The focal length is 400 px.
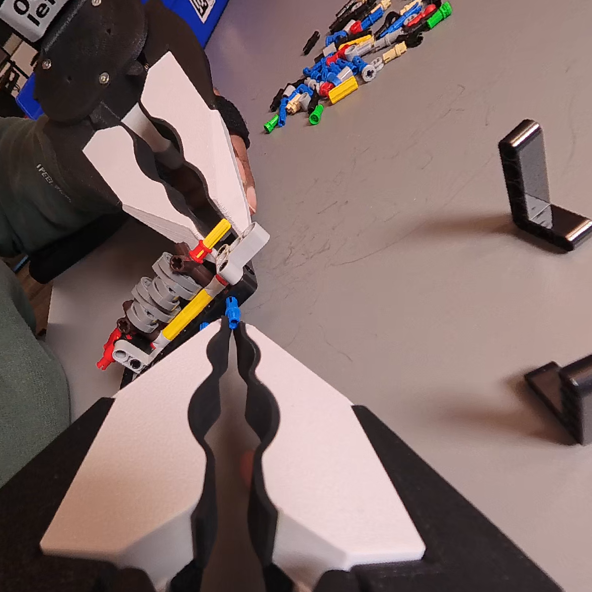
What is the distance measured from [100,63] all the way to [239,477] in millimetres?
212

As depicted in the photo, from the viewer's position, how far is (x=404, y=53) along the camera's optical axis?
0.26m

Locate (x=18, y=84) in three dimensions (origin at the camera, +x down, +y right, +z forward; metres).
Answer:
(-2.004, -2.703, 3.890)

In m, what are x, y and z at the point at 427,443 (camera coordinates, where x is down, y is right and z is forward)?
(0.049, 0.042, 0.131)

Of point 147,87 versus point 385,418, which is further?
point 147,87

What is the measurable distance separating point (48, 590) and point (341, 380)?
125 mm

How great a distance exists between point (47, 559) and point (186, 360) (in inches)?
2.30

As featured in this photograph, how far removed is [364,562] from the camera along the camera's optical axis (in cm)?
5.9

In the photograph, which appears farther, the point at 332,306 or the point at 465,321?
the point at 332,306

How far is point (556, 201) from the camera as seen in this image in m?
0.16

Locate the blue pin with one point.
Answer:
[231, 308]

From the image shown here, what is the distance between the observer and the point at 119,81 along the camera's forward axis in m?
0.21

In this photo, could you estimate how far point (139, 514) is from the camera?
2.37 inches

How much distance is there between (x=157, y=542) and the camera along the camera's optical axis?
0.06 meters

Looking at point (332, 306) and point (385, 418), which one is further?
point (332, 306)

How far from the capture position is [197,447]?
7.6 centimetres

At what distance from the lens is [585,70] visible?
0.616 feet

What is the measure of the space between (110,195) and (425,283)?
15.3 centimetres

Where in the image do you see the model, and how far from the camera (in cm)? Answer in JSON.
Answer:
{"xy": [162, 297], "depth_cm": 17.7}
